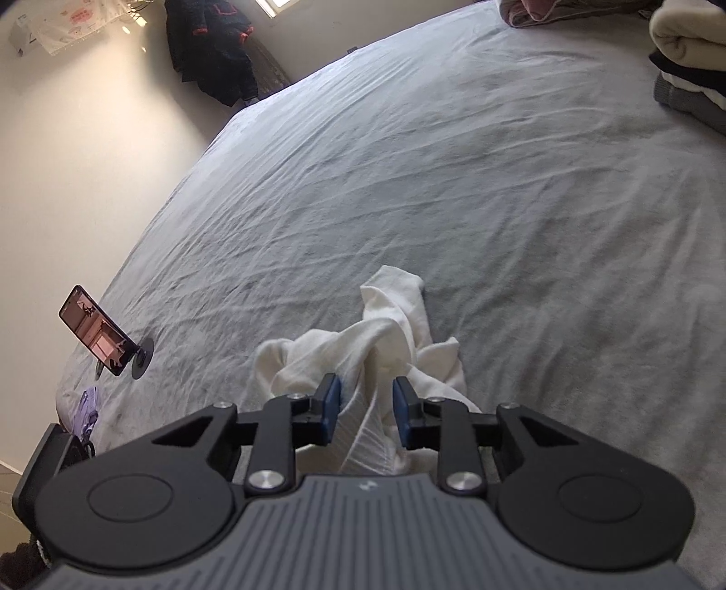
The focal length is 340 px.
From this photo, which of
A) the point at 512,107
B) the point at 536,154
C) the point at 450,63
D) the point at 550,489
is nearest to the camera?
the point at 550,489

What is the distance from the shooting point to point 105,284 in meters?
1.492

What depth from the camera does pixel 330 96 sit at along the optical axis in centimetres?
82.9

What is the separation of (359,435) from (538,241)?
0.654 feet

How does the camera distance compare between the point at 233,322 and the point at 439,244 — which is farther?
the point at 233,322

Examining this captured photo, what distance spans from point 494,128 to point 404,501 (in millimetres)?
408

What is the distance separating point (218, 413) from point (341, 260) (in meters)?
0.281

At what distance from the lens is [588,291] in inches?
7.50

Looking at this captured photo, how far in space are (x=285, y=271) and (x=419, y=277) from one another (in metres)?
0.190

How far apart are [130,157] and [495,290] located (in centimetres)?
230.5

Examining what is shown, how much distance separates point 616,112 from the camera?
0.253 m

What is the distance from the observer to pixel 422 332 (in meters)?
0.237

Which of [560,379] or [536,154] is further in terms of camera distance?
[536,154]

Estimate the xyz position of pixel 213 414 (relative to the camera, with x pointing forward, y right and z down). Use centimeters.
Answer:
(7.9, -4.0, 3.0)

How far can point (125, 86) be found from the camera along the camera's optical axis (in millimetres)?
1510

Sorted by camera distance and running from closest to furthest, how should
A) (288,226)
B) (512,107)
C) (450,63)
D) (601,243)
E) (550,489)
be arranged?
(550,489) → (601,243) → (512,107) → (288,226) → (450,63)

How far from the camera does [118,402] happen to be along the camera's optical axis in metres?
0.484

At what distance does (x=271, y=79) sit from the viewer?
2205mm

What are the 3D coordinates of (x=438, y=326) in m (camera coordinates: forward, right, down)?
(0.243, 0.053, 0.018)

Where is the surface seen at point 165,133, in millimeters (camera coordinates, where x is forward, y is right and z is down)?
(1830, -1393, -1168)

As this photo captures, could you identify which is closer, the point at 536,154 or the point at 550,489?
the point at 550,489

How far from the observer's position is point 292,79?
7.473ft

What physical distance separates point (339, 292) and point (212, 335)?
0.204 meters
